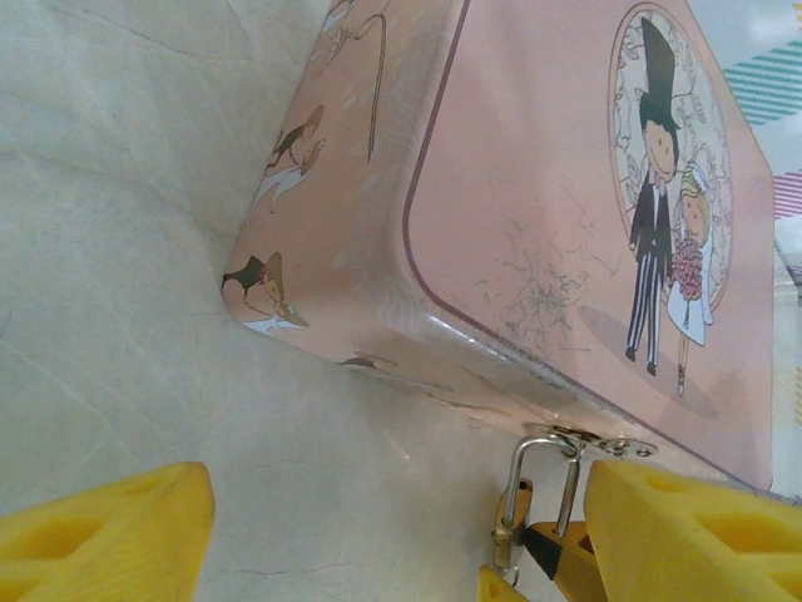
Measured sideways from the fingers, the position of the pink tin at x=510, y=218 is 1.0 inches right.
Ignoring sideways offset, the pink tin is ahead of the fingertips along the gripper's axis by 1.5 inches.
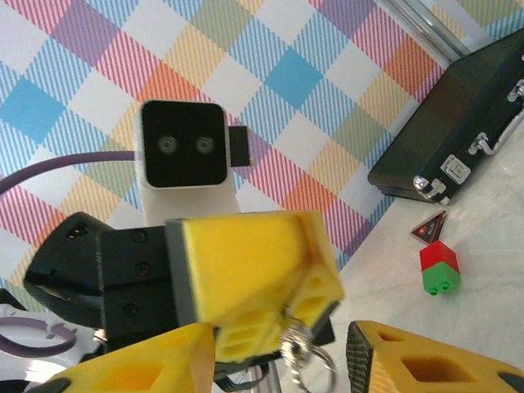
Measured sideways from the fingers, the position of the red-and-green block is 7.8 inches right.
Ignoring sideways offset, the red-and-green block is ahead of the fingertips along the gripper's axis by 11.0 inches.
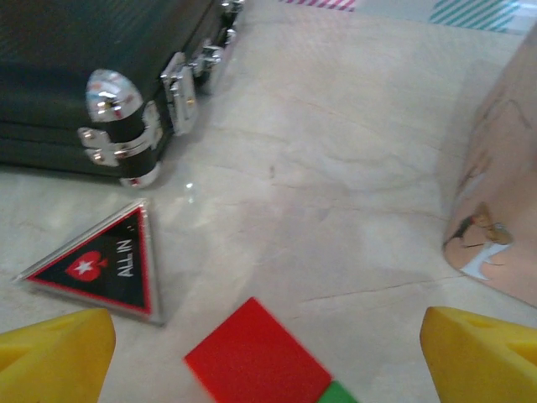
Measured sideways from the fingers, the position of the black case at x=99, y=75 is 2.6 inches left.
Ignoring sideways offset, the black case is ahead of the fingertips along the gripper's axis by 2.9 inches.
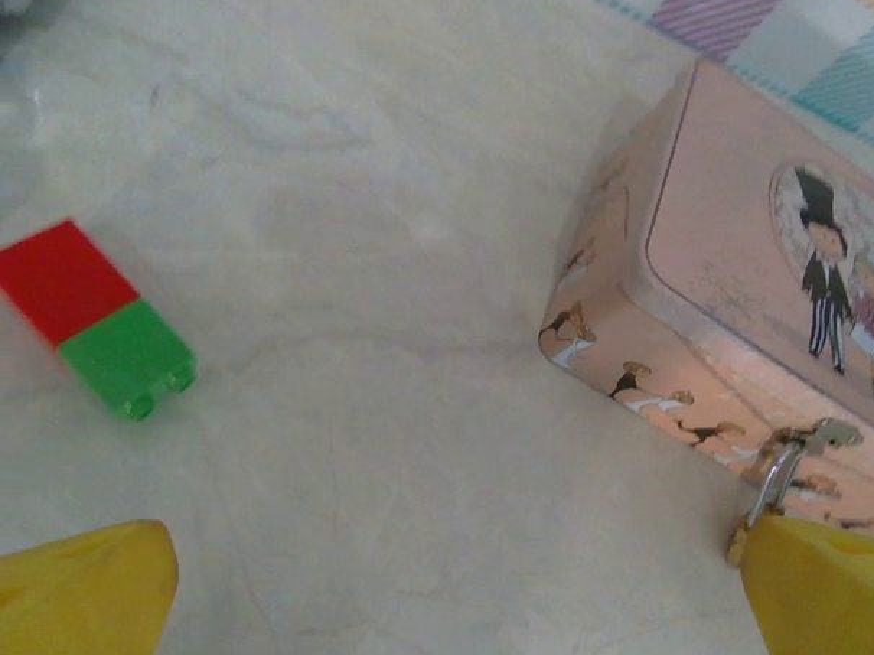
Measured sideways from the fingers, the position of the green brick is 4.3 inches left.
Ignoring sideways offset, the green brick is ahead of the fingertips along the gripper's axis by 3.9 inches.
